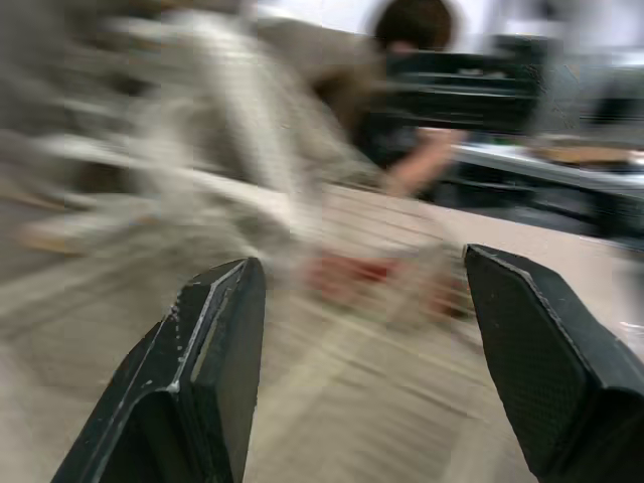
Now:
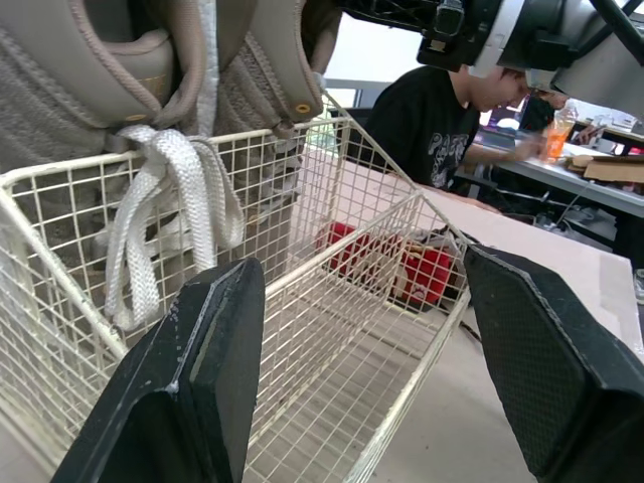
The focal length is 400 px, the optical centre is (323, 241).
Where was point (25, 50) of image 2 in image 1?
out of view
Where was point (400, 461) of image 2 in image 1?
out of view
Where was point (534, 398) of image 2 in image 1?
on the gripper
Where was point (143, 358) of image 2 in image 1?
on the gripper
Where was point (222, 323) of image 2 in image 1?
on the gripper
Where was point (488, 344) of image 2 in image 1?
on the gripper
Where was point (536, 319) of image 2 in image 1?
on the gripper
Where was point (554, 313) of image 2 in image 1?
on the gripper
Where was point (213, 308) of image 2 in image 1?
on the gripper
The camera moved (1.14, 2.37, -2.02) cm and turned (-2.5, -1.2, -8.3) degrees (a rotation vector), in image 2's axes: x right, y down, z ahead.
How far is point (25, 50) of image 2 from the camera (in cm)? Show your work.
In image 1: out of view, so can't triangulate
Depth by eye ≈ 12.4 cm
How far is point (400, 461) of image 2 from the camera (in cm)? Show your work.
In image 1: out of view, so can't triangulate
Depth by eye ≈ 25.2 cm
